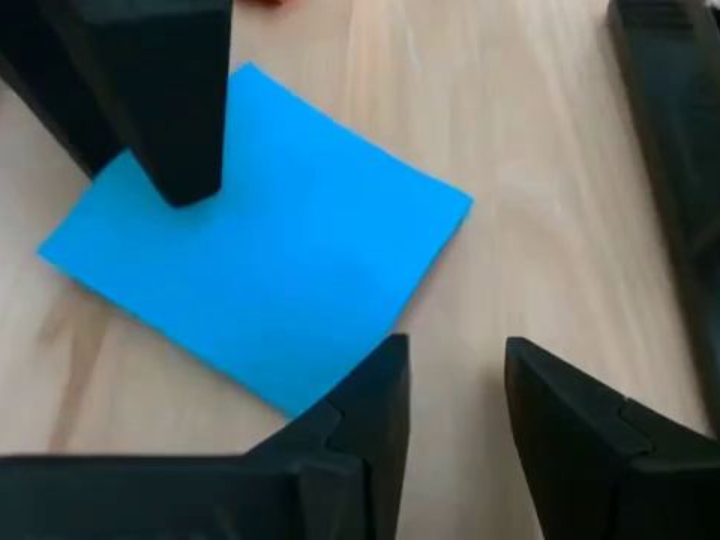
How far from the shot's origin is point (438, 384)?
4.34 inches

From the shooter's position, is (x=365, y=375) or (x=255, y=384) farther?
(x=255, y=384)

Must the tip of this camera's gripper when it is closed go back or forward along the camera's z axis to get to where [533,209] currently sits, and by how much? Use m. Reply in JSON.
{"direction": "forward", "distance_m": 0.029}

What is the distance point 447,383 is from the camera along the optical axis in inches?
4.34

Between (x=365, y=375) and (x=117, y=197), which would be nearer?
(x=365, y=375)

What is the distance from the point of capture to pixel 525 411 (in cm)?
8.8

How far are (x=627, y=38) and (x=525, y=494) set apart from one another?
0.159 meters

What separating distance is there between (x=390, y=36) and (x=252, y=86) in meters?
0.064

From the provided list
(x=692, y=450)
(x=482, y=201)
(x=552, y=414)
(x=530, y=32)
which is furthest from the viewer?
(x=530, y=32)

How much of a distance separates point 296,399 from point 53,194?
0.283ft

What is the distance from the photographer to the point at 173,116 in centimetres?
9.9

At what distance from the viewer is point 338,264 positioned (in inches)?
4.71

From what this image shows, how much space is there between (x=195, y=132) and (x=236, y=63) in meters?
0.071

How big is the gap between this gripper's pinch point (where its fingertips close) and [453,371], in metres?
0.007

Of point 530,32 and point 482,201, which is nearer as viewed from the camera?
point 482,201

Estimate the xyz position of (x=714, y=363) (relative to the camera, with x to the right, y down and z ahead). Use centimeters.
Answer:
(8.7, 2.3, 10.9)

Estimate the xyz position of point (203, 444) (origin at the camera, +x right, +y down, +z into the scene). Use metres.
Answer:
(-0.032, 0.036, 0.103)

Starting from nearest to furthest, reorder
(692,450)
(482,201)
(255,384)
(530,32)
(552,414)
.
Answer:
(692,450)
(552,414)
(255,384)
(482,201)
(530,32)

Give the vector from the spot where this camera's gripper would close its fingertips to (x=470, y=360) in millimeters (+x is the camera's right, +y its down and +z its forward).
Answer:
(5, 3, 6)

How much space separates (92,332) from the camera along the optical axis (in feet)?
0.376

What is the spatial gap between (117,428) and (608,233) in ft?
0.434

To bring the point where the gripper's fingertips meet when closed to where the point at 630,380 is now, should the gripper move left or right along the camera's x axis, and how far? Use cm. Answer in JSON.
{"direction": "right", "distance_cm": 4.5}

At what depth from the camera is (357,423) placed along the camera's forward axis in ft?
0.215

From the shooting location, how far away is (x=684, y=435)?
2.29 inches

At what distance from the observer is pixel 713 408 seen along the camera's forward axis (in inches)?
4.20

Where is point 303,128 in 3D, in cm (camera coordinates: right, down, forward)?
(-1.5, -3.9, 13.5)

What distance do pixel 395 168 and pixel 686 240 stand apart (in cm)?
8.2
